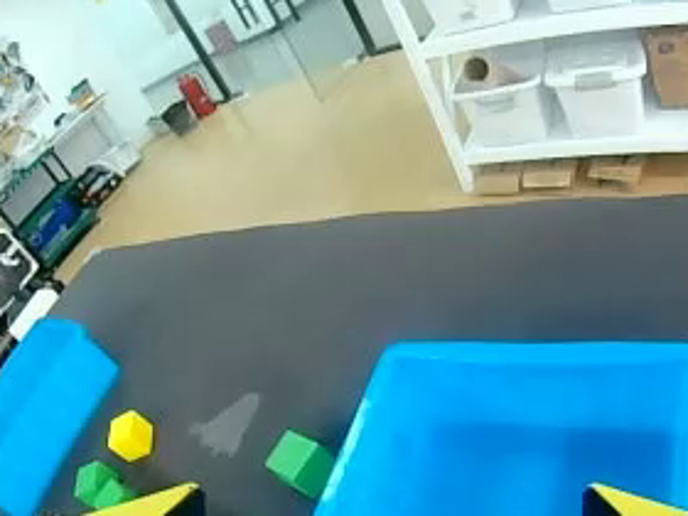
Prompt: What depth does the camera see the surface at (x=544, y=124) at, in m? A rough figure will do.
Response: about 1.47 m

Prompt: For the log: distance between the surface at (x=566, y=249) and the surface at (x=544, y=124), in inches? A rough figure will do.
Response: about 49 in

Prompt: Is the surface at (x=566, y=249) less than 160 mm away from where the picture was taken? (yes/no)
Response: no

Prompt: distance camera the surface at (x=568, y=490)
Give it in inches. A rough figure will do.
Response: about 9 in

